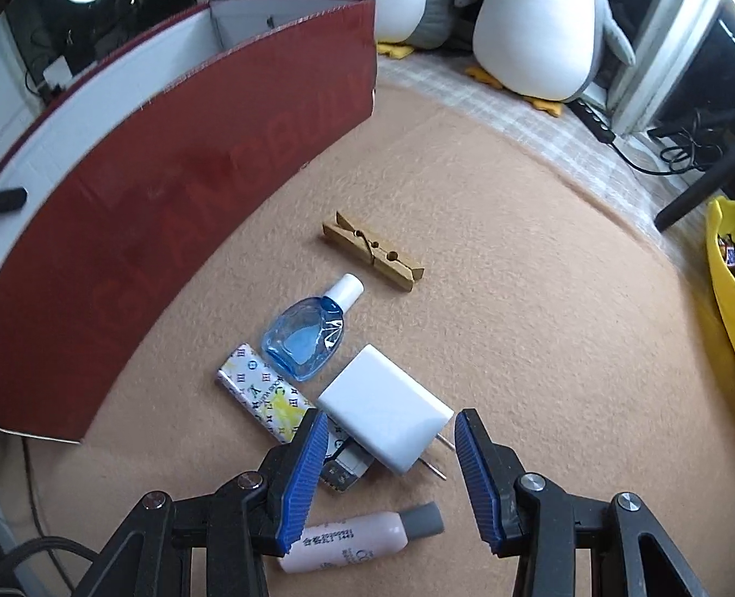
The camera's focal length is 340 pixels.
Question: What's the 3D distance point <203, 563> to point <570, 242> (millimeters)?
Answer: 284mm.

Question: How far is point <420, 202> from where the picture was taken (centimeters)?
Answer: 19.9cm.

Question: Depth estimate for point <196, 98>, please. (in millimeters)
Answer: 113mm.

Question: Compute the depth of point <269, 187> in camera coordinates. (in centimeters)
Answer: 19.5cm.

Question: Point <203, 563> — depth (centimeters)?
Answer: 11.3cm.

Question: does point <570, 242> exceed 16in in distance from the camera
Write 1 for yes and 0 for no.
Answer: 0

